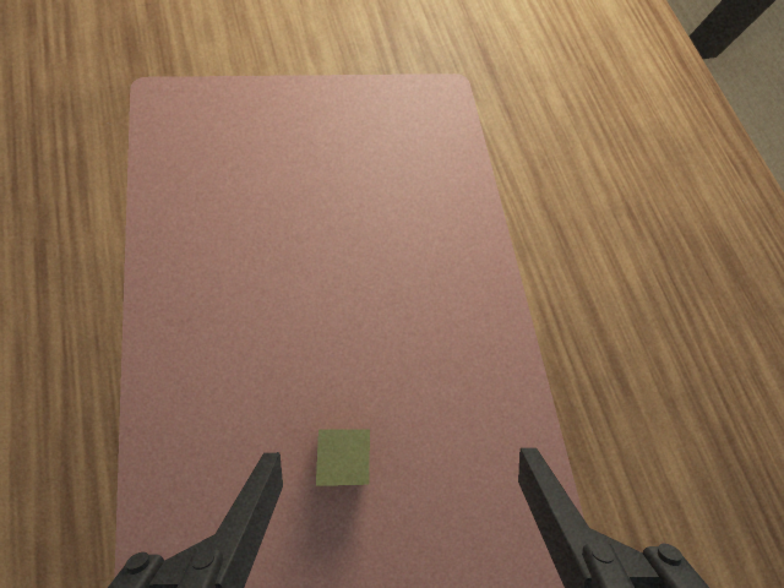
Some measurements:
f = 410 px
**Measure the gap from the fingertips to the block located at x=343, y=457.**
0.113 m.

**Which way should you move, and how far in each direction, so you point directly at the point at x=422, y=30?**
Right by 0.025 m, up by 0.244 m.

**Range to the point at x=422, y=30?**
0.396 m.

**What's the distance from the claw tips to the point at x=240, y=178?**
0.263 m.

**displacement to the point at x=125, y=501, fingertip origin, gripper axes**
Left by 0.161 m, down by 0.087 m, forward by 0.087 m.

